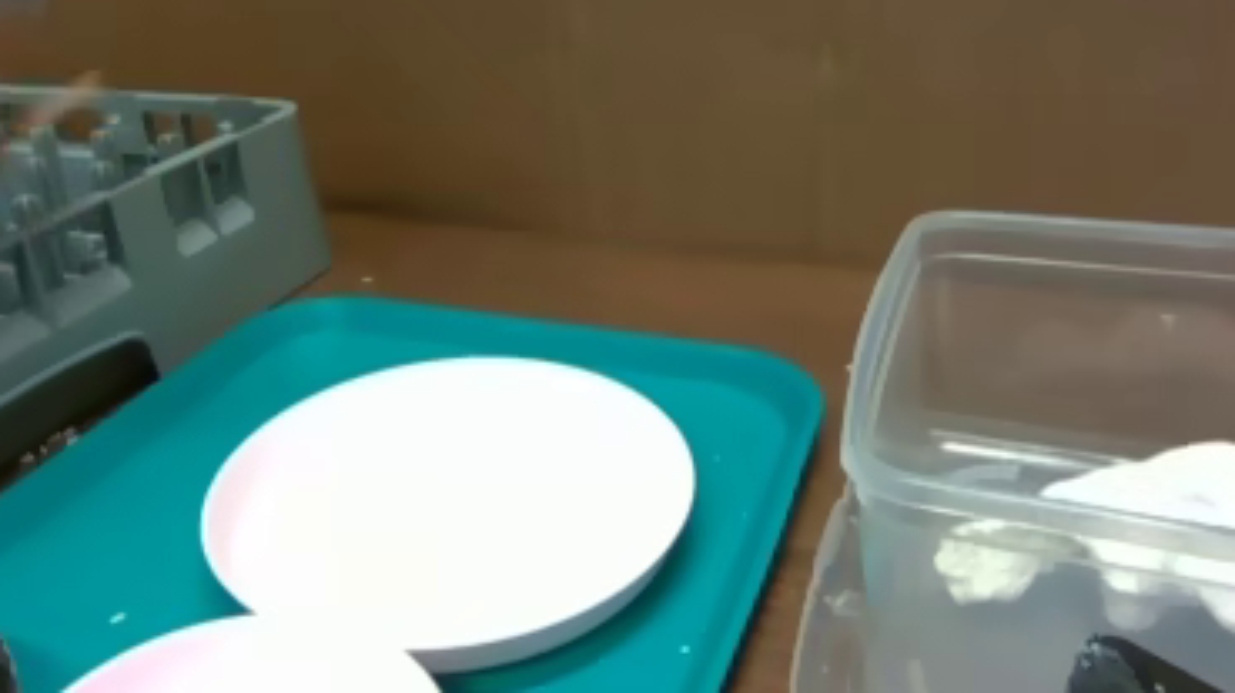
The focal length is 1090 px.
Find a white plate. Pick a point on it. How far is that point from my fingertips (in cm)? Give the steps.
Where the fingertips would meet: pixel (533, 692), depth ≈ 9.5 cm
White plate: pixel (453, 503), depth ≈ 42.7 cm
Ahead = object depth − fingertip depth = 42.7 − 9.5 = 33.2 cm
Right of the fingertips ≈ -3.2 cm
Down from the fingertips ≈ 4.8 cm
Straight-line distance = √(ahead² + right² + down²) = √(33.2² + (-3.2)² + 4.8²) = 33.7 cm
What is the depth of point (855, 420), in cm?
29.2
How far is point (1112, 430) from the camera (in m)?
0.419
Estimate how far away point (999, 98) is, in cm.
55.7
